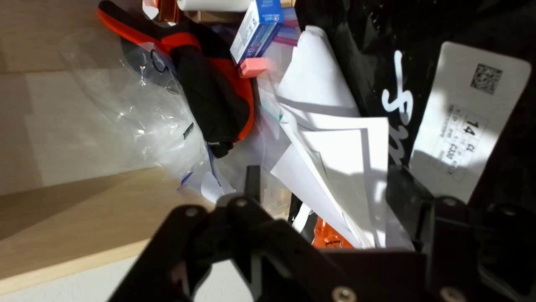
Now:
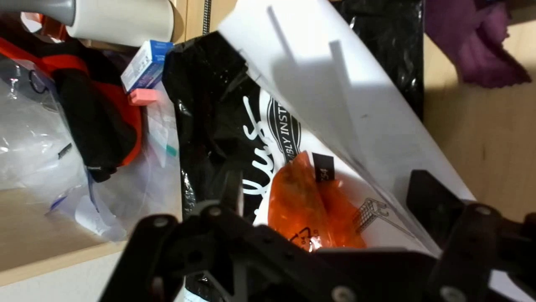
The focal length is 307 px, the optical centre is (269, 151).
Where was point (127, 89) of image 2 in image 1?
[237, 62]
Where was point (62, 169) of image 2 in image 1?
[187, 147]
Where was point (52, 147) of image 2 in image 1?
[178, 128]
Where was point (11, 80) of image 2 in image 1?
[141, 68]
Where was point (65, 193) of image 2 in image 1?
[191, 169]
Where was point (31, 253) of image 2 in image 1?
hidden
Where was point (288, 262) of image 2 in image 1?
on the gripper
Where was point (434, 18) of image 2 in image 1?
out of view
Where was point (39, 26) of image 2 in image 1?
[156, 11]
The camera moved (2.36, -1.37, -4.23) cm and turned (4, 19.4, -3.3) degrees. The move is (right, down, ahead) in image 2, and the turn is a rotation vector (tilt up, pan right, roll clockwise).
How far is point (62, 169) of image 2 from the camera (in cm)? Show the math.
Match in image 1: (187, 147)
Lens distortion: small
Without the rotation = (187, 147) rotated by (-4, -19.4, 3.3) degrees = (59, 161)
Parallax in y = 161 − 169 = -8 px, too small to triangulate
Estimated depth ≈ 52.7 cm
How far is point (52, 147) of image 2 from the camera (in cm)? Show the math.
Match in image 1: (178, 128)
Lens distortion: small
Without the rotation = (178, 128) rotated by (-4, -19.4, 3.3) degrees = (49, 138)
Parallax in y = 138 − 147 = -9 px, too small to triangulate
Estimated depth ≈ 52.3 cm
